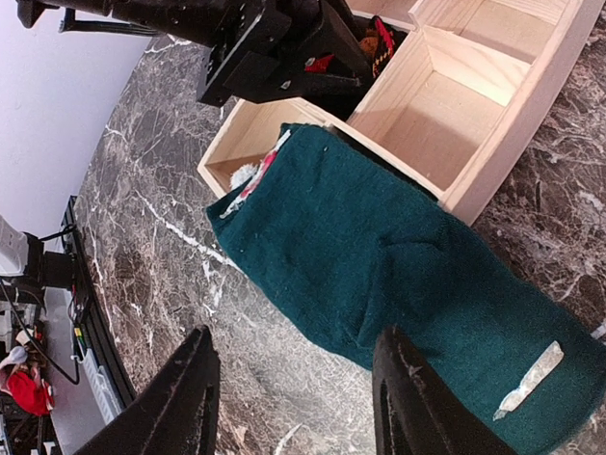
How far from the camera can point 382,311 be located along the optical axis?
0.410 ft

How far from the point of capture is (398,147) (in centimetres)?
19.6

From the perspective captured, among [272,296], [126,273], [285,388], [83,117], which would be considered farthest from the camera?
[83,117]

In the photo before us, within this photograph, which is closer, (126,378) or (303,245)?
(303,245)

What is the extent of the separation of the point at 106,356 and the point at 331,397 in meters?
0.361

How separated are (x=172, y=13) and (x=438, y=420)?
0.164 meters

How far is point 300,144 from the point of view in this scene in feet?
0.556

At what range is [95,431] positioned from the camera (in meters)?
0.386

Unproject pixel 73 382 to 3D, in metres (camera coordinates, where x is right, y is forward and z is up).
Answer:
(-0.370, 0.404, -0.251)

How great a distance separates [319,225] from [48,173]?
2.228ft

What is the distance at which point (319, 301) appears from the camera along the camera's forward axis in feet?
0.488

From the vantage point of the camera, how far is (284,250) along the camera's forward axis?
0.530 ft

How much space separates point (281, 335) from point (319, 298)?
90 mm

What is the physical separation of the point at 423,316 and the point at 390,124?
12.2 centimetres

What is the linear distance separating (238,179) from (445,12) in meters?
0.166

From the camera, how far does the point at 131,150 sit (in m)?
0.435

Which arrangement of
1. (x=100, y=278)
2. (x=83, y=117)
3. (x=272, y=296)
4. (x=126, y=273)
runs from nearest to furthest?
(x=272, y=296)
(x=126, y=273)
(x=100, y=278)
(x=83, y=117)

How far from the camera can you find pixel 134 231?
37.9 cm

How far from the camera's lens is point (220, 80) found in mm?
134

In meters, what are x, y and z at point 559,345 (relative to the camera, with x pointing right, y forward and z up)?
(0.127, 0.122, -0.058)

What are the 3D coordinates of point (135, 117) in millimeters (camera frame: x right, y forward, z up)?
(-263, 455, 175)

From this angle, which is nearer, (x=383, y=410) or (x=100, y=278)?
(x=383, y=410)

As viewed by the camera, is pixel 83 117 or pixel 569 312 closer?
pixel 569 312
